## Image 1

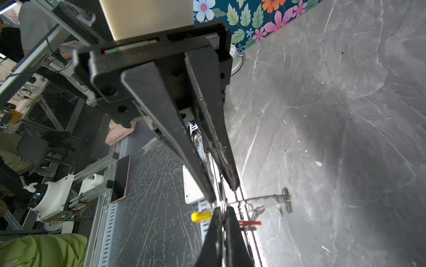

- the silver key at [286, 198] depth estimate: 13.0 in
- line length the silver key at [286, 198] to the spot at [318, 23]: 21.3 in
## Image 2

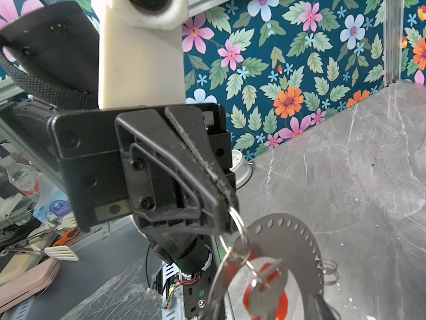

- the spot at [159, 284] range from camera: 20.0 in
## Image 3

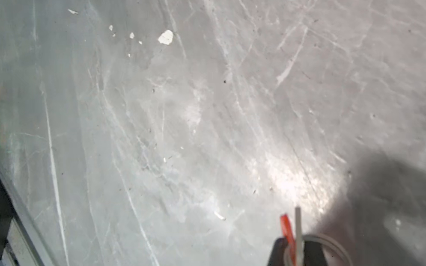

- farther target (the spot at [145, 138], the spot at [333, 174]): the spot at [145, 138]
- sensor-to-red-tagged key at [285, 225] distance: 4.3 in
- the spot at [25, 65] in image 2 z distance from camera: 7.7 in
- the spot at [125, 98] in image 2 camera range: 6.1 in
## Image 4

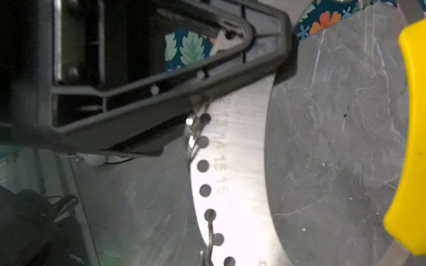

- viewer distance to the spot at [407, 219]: 3.9 in
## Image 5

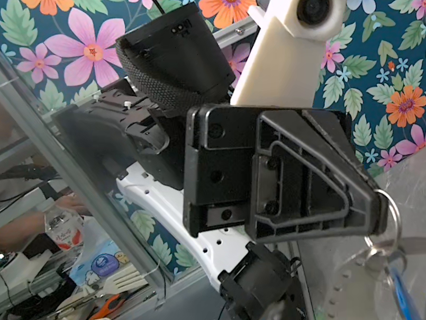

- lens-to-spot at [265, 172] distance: 7.4 in
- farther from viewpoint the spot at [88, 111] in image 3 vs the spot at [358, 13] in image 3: the spot at [88, 111] in image 3
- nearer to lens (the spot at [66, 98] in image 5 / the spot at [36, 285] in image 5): the spot at [66, 98] in image 5
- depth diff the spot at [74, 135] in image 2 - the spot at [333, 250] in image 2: -9.7 in
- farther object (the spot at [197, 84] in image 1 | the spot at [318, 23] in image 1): the spot at [318, 23] in image 1
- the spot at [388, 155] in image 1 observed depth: 11.3 in
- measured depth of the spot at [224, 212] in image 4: 4.6 in
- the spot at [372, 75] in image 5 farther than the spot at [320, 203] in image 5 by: 21.2 in
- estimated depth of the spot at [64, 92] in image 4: 4.7 in
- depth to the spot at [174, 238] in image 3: 7.2 in
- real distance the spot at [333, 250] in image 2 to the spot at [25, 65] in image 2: 17.3 in
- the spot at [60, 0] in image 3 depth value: 11.2 in
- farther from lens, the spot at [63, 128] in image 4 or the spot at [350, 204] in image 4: the spot at [350, 204] in image 4
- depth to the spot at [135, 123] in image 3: 8.1 in
